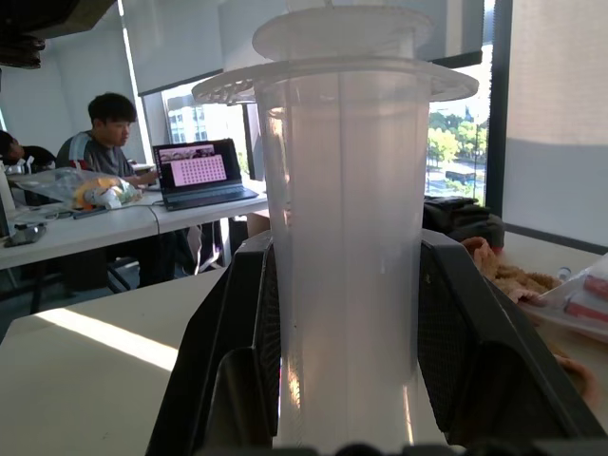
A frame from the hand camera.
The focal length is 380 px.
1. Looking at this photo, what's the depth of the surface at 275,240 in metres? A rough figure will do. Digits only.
0.08
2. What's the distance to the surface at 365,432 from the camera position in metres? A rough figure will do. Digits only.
0.09
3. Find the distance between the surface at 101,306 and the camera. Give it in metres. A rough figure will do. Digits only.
0.53
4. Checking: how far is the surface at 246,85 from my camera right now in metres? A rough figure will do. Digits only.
0.08
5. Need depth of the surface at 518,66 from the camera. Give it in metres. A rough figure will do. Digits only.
0.80
